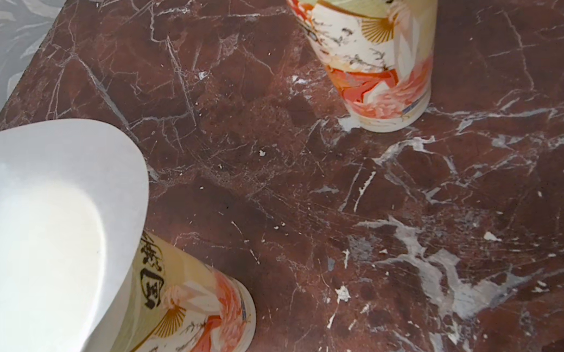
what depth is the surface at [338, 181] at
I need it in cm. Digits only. 29.3
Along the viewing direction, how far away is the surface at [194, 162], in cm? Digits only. 35.0
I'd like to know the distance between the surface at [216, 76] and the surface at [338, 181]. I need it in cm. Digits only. 17.5
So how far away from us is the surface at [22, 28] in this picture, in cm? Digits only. 58.2
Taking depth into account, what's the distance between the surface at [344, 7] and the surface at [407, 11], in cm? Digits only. 3.4
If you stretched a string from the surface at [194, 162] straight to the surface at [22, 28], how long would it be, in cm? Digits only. 49.6
